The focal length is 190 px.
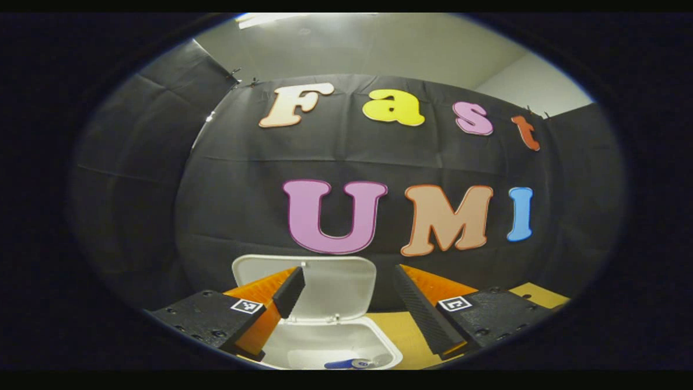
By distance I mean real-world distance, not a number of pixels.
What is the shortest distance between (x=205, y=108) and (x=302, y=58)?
134.8cm

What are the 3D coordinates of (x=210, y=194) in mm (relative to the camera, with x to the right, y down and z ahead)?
(-506, -2, 551)

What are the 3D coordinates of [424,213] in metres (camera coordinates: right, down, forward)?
(0.241, 0.065, 0.527)

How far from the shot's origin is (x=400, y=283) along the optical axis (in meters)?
0.119

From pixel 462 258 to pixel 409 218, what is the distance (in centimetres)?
28.0

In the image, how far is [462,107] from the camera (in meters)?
0.583

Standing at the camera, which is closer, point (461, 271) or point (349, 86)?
point (461, 271)

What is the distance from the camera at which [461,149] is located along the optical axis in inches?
21.46

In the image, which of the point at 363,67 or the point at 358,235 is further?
the point at 363,67

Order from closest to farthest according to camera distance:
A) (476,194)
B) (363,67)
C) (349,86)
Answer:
1. (476,194)
2. (349,86)
3. (363,67)

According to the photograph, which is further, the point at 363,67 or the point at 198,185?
the point at 363,67

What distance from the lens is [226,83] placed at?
1.930 feet

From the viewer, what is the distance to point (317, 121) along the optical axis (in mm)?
598

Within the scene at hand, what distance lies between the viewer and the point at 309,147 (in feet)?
1.909

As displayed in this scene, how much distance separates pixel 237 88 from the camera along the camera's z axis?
24.98 inches

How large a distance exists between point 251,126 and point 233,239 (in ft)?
1.591

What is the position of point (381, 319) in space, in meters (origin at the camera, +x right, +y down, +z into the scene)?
(0.126, 0.512, 0.516)

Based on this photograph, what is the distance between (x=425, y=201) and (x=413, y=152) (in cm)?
18.4

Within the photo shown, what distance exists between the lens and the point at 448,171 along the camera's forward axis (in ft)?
1.747

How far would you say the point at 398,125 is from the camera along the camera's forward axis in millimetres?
579

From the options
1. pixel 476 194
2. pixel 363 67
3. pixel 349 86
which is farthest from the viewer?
pixel 363 67

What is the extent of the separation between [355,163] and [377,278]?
17.04 inches

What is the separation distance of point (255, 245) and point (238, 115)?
0.596m
